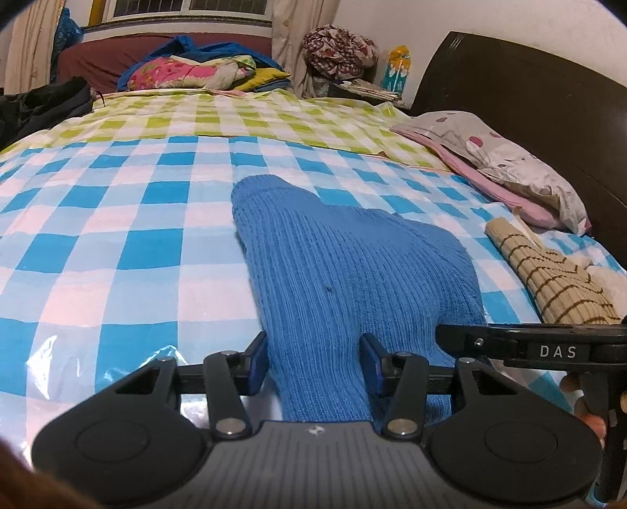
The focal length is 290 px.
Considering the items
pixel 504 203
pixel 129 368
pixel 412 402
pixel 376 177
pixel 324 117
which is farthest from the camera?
pixel 324 117

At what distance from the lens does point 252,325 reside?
185mm

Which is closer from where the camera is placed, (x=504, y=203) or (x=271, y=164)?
(x=271, y=164)

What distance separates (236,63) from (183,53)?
34.4 centimetres

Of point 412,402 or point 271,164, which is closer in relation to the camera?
point 412,402

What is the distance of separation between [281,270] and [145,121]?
1.792 feet

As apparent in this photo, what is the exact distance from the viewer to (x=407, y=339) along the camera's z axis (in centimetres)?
16.2

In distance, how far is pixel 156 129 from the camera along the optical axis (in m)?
0.44

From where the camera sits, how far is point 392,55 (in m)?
1.42

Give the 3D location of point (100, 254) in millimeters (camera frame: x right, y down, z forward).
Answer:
(-179, -15, 192)

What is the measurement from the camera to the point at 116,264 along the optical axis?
18.9 cm

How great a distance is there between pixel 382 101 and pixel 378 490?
61.34 inches

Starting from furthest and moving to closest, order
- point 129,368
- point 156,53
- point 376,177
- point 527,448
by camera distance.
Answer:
point 156,53, point 376,177, point 129,368, point 527,448

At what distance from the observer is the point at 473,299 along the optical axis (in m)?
0.19

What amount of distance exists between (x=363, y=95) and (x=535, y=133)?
85.9 cm

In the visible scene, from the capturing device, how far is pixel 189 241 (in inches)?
9.19

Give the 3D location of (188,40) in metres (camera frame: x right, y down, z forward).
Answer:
(-0.736, -1.336, 1.140)

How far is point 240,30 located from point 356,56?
0.78 metres

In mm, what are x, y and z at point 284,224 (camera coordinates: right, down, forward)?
(-22, -33, 197)

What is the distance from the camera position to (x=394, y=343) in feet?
0.52

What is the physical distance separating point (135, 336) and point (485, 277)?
360 mm

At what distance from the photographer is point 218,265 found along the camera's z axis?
0.22m

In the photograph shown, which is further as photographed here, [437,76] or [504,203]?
[437,76]
